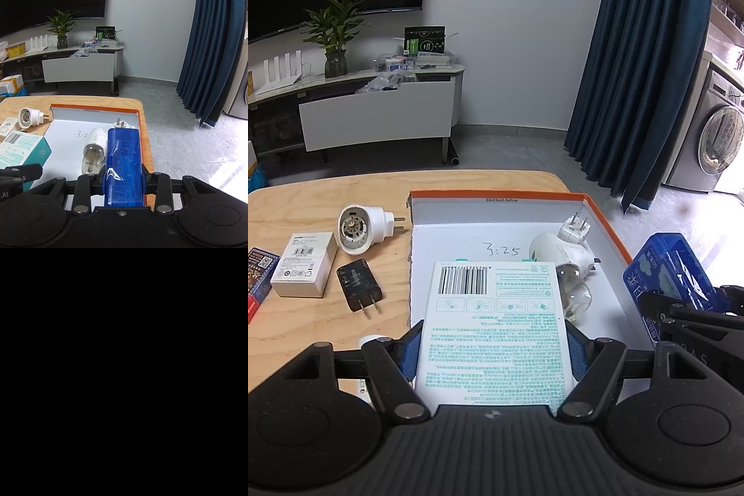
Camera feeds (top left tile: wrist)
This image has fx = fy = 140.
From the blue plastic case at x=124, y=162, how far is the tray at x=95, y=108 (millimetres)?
251 millimetres
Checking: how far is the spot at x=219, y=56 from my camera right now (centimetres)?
80.9 centimetres
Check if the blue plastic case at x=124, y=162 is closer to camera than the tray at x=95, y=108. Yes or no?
Yes
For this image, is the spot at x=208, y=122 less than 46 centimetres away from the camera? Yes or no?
No
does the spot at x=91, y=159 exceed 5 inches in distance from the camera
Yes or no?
Yes
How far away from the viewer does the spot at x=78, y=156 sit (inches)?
10.8 inches
